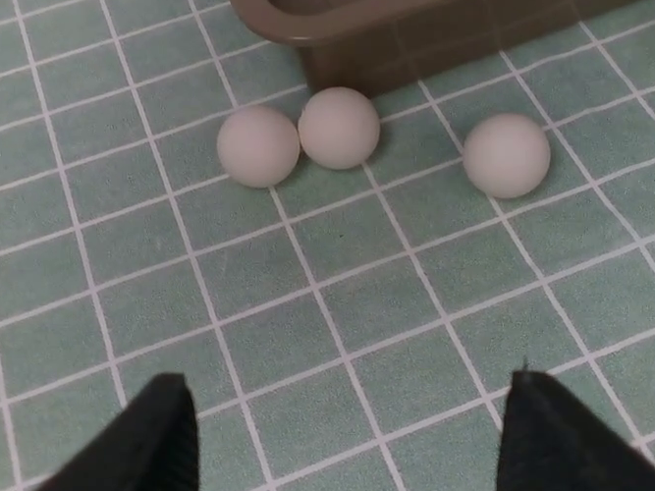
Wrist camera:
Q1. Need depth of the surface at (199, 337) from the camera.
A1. Approximately 0.398 meters.

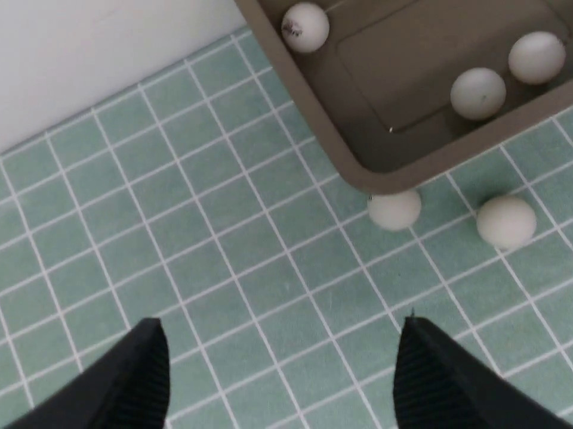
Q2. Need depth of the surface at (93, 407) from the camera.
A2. Approximately 0.079 meters.

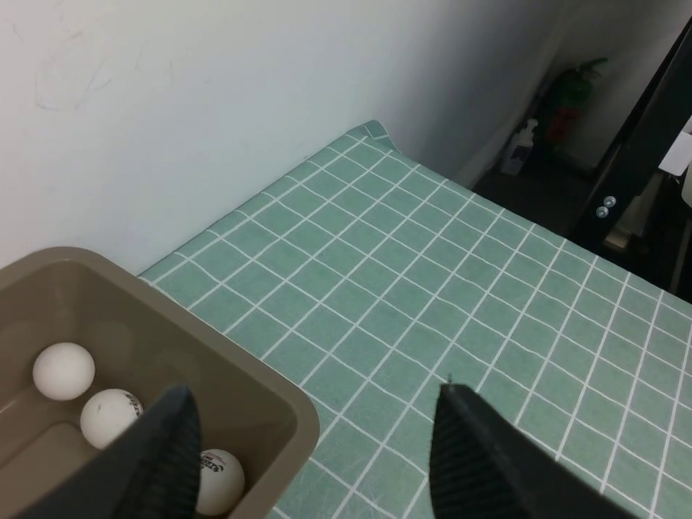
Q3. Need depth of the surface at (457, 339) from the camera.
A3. Approximately 0.616 meters.

